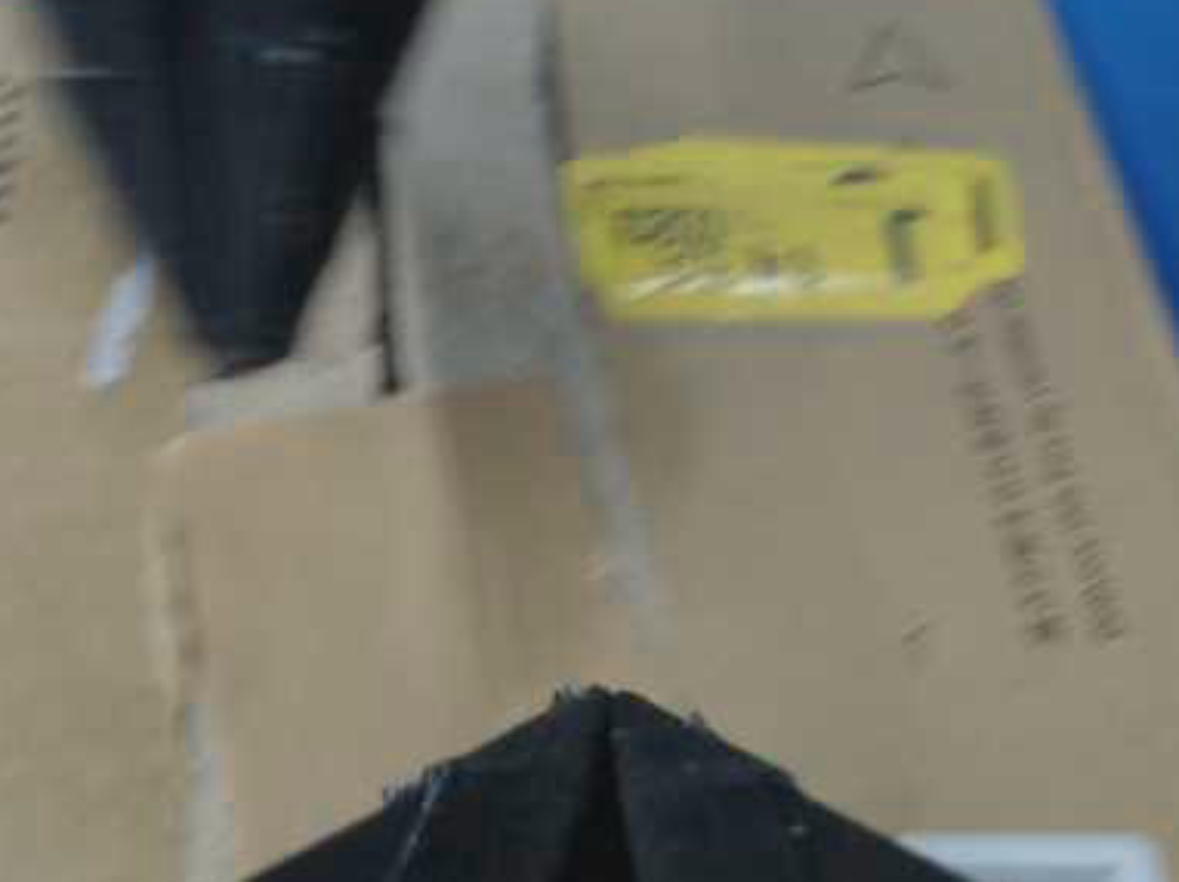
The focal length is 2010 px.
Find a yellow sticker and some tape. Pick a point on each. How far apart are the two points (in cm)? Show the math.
Yellow sticker: at (785, 223), depth ~ 27.2 cm
Tape: at (368, 596), depth ~ 23.0 cm
Difference across the image ~ 7.3 cm
Depth difference = 27.2 - 23.0 = 4.2 cm
Total distance = sqrt(difference across the image**2 + depth difference**2) = sqrt(7.3**2 + 4.2**2) = 8.4 cm
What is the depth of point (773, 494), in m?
0.243
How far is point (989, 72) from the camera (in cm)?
29.8
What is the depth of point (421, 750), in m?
0.218
